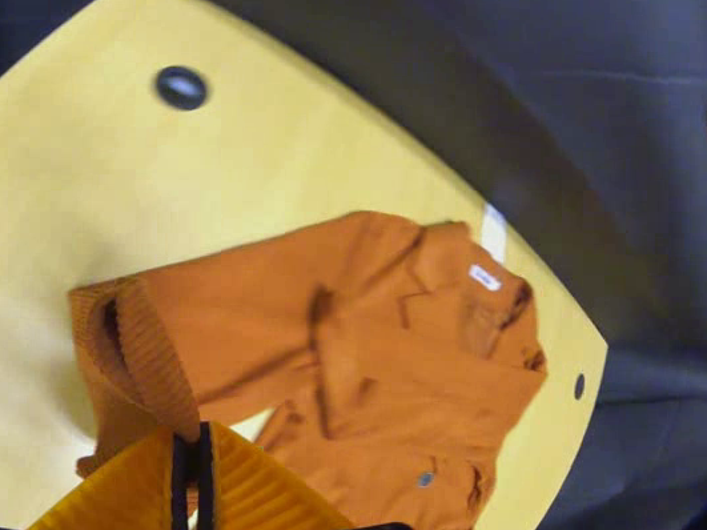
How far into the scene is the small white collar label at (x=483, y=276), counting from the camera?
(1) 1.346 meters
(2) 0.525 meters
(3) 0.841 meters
(2) 0.525 meters
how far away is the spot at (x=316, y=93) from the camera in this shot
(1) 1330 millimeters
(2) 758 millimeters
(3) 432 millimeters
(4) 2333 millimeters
(3) 432 millimeters
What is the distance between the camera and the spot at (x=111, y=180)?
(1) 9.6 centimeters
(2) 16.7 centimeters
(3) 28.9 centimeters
(3) 28.9 centimeters
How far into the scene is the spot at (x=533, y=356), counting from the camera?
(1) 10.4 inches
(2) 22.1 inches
(2) 22.1 inches
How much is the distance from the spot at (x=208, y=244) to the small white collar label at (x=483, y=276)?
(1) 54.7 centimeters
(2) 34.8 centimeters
(2) 34.8 centimeters
